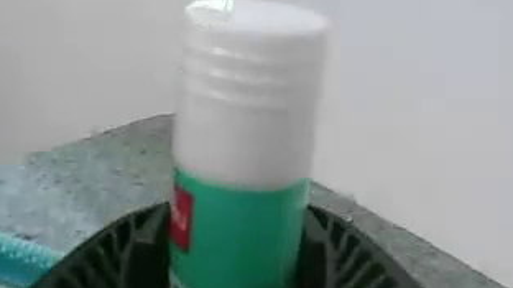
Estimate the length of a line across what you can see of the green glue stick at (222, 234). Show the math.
Real size ≈ 2.0 cm
Opposite edges: (170, 229), (298, 242)
Apparent size = √((298 - 170)² + (242 - 229)²) = 129 px
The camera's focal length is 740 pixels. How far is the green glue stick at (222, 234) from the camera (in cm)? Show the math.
Distance from the camera = focal length · real size / apparent size = 740 · 2.0 / 129 = 11.5 cm
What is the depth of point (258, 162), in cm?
10.7
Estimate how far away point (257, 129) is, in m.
0.106
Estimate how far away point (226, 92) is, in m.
0.105
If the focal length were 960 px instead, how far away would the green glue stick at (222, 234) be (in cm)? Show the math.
Distance from the camera = focal length · real size / apparent size = 960 · 2.0 / 129 = 14.9 cm
